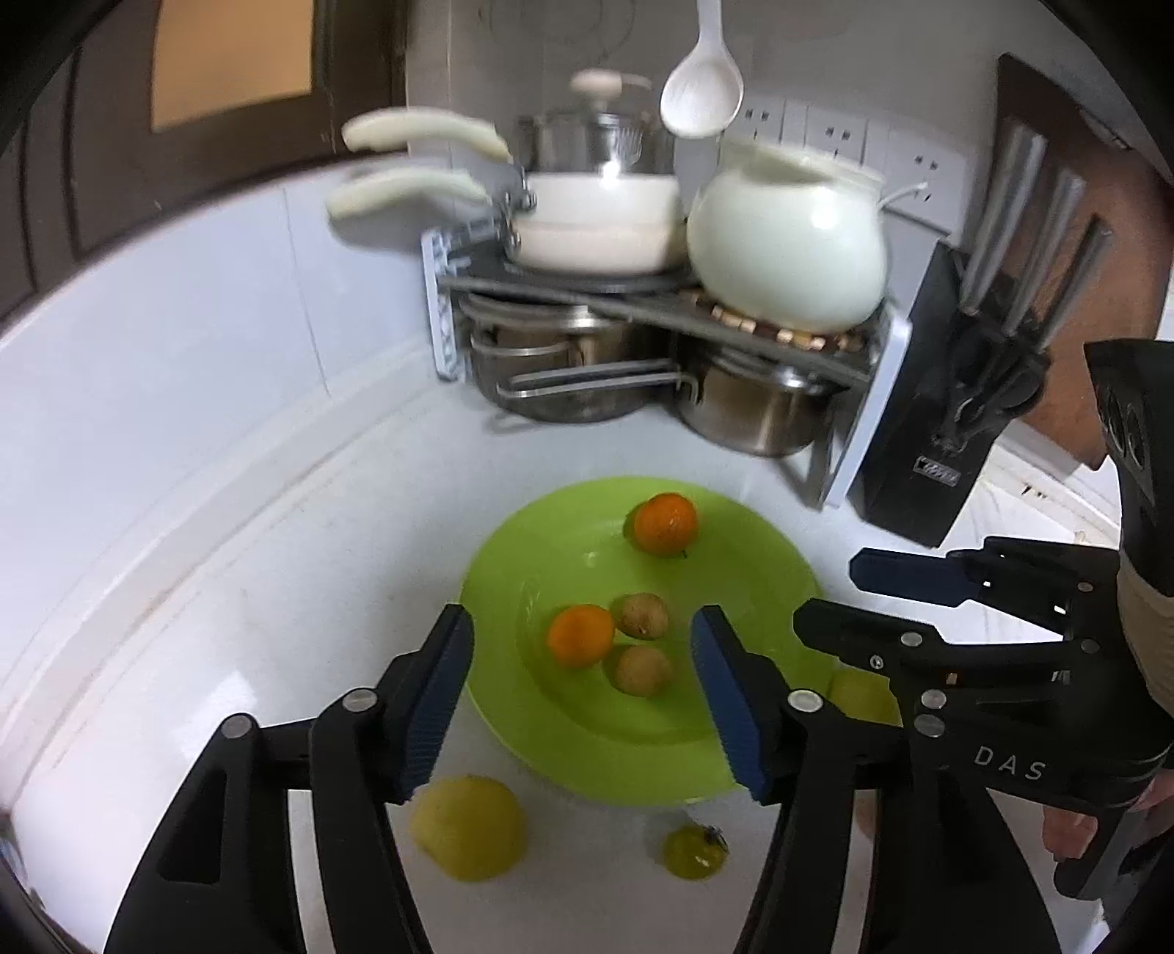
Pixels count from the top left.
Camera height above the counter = 23 centimetres.
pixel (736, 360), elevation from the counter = 9 centimetres.
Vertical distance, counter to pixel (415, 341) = 6 centimetres.
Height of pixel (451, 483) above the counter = 0 centimetres.
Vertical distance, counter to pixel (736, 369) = 8 centimetres.
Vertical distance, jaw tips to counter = 12 centimetres.
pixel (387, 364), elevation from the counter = 5 centimetres.
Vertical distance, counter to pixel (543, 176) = 22 centimetres.
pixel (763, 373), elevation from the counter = 9 centimetres.
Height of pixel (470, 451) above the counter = 0 centimetres.
